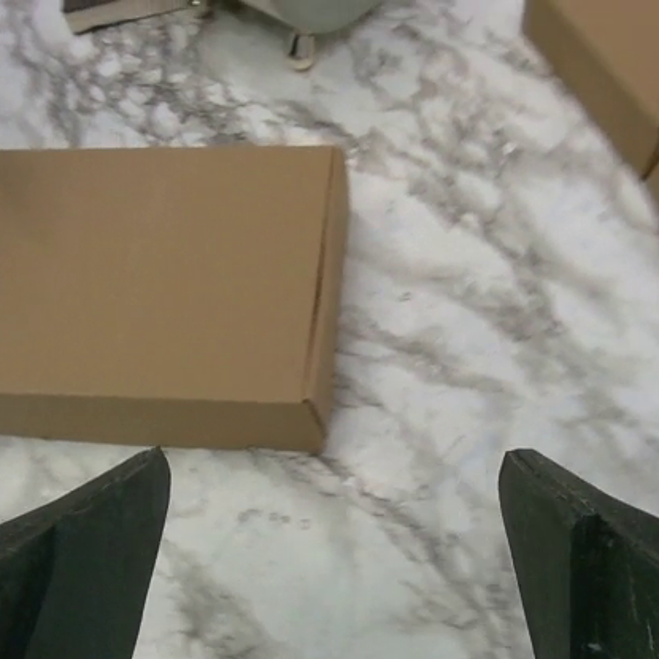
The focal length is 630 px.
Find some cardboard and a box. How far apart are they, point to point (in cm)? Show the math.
Cardboard: pixel (656, 70), depth ≈ 42.5 cm
Box: pixel (127, 294), depth ≈ 37.2 cm
Difference in the image plane ≈ 37.8 cm
Depth difference = 42.5 − 37.2 = 5.3 cm
Distance = √(difference in the image plane² + depth difference²) = √(37.8² + 5.3²) = 38.2 cm
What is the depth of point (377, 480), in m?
0.377
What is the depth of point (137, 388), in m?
0.346
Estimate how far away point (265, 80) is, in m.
0.523
